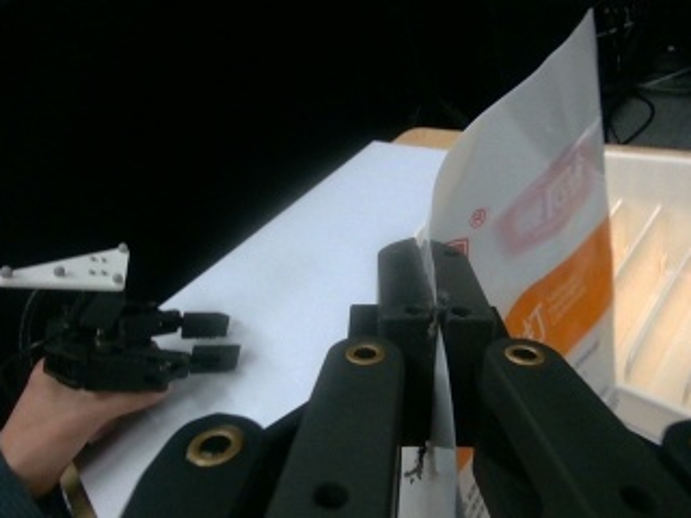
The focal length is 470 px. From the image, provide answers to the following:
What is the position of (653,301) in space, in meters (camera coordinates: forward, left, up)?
(0.305, -0.208, -0.029)

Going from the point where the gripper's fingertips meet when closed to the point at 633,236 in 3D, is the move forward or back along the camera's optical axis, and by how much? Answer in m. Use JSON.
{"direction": "forward", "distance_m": 0.195}

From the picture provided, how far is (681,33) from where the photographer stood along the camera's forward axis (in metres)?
1.69

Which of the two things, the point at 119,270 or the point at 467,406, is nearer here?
the point at 467,406

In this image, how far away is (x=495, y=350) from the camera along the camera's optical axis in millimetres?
72

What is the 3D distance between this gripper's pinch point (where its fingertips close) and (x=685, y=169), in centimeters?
26.0

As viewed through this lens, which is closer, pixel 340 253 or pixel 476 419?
pixel 476 419

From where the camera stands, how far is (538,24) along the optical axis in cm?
136.0

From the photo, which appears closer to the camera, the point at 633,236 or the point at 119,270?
the point at 633,236

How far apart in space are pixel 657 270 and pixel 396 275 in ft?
0.97

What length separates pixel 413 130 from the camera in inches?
27.44

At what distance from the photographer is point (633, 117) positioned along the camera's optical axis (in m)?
1.63

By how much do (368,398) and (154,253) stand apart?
3.760 ft

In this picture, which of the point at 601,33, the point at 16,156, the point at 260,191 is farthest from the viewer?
the point at 601,33

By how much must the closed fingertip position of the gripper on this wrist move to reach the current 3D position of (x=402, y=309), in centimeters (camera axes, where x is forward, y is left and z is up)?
(-3.0, 0.5, -0.2)

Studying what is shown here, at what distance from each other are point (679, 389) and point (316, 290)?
30.1 centimetres

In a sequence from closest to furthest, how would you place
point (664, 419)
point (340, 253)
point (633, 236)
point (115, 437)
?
1. point (664, 419)
2. point (633, 236)
3. point (115, 437)
4. point (340, 253)

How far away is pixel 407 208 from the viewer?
513 mm

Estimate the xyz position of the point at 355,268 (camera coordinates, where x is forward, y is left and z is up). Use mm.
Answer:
(464, -10, -10)

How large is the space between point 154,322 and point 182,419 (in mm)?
85

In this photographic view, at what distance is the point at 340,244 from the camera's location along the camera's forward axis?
1.661 ft

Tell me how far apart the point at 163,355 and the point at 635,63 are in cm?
198.7

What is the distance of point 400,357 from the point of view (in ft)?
0.23

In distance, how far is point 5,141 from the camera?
0.88 m

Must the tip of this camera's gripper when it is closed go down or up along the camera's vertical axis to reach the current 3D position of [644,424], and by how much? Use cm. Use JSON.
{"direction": "down", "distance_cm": 8.0}

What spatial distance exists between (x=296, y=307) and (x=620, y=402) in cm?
28.8

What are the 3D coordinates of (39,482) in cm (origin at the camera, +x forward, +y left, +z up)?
(35.0, 22.1, -16.2)
